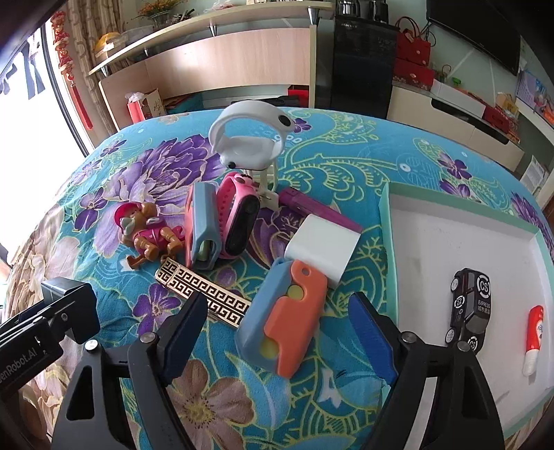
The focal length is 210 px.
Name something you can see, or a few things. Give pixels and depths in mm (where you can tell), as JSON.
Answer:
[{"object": "pink watch", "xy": [242, 214], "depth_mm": 143}, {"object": "black toy car", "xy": [469, 308]}, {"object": "white ring stand", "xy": [249, 142]}, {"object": "gold patterned bar", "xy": [193, 280], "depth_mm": 138}, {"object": "white block", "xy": [322, 249], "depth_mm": 138}]

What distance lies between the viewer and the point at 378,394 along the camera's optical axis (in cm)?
9.6

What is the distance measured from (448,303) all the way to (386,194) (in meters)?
0.10

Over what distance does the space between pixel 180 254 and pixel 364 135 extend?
0.890 feet

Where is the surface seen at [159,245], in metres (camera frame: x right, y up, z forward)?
(-0.094, -0.006, 0.152)

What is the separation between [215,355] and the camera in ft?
0.39

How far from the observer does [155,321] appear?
5.17 inches

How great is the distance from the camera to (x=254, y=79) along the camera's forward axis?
3.527 ft

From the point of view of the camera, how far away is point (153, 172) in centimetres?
24.1

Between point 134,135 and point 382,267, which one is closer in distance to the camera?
point 382,267

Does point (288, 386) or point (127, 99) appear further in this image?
point (127, 99)

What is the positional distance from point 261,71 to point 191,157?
3.963ft

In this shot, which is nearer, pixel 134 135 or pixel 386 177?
pixel 386 177

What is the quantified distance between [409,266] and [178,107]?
5.209ft

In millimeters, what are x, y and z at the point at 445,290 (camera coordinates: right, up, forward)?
(139, -43, 129)

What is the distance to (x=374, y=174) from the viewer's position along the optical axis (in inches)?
8.30

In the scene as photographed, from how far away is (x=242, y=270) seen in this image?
159mm

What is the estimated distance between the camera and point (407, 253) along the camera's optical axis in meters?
0.15
